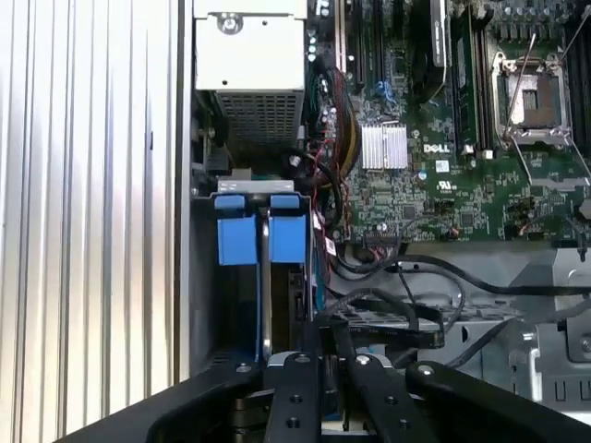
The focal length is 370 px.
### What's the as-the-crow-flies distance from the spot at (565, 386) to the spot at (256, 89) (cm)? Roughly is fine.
about 30 centimetres

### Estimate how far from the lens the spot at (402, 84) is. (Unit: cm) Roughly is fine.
about 36 centimetres

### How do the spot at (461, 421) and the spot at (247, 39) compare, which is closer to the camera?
the spot at (461, 421)

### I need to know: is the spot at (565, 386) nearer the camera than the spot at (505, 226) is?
yes

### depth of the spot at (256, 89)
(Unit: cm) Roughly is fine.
about 21 centimetres

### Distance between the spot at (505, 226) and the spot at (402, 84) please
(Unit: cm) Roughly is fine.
about 17 centimetres

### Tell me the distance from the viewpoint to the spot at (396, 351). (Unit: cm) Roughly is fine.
about 26 centimetres

